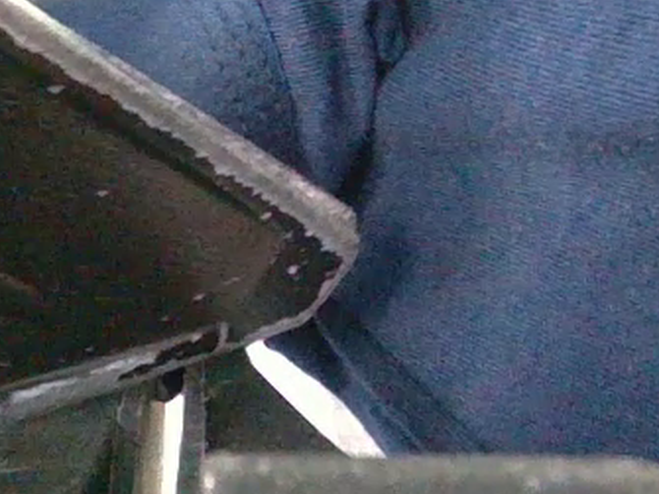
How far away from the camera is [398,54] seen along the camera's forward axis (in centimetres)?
11.3

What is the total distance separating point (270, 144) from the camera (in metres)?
0.110

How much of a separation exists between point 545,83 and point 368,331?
4.8cm

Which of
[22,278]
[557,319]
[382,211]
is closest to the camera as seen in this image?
[22,278]

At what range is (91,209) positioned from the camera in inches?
3.04

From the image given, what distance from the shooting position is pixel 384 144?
117mm

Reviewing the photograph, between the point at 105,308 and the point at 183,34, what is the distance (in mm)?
37

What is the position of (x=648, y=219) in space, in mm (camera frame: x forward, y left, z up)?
(90, -31, 3)

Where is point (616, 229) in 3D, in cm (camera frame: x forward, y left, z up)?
(9.3, -2.9, 0.2)

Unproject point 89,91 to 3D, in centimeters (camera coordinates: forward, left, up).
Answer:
(6.9, 2.0, 1.3)

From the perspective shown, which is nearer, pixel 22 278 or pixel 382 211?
pixel 22 278

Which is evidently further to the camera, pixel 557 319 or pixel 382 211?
pixel 382 211

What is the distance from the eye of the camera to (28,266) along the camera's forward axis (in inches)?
3.08

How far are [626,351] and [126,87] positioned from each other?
0.059m

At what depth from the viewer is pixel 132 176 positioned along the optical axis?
0.077 metres

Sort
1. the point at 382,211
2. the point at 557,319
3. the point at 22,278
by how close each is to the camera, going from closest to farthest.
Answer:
the point at 22,278 → the point at 557,319 → the point at 382,211

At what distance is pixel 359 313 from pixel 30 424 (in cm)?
5.6

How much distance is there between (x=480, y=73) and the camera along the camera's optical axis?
100 millimetres

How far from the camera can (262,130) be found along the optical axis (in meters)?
0.109

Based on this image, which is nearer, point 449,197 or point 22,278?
point 22,278

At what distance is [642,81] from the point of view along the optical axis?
87 millimetres

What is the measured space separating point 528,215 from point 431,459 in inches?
2.71

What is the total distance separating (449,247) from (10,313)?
2.22 inches
